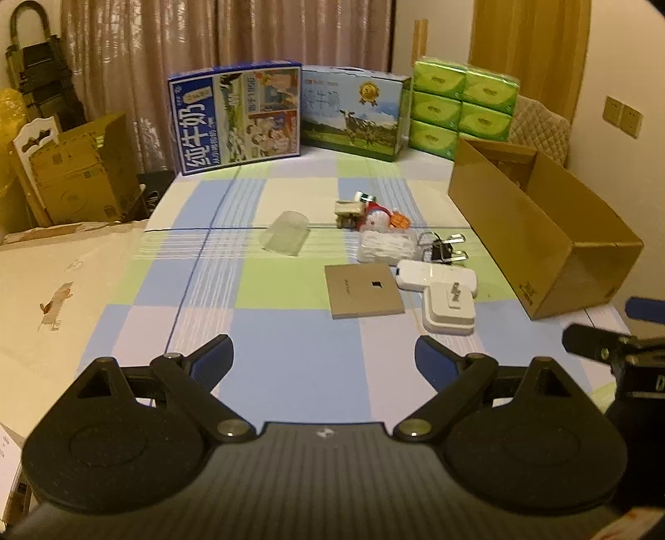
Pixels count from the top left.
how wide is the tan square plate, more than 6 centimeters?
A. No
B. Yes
B
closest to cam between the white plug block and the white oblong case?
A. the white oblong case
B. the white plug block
B
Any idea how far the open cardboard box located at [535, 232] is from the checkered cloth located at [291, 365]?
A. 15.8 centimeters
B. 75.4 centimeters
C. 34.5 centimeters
C
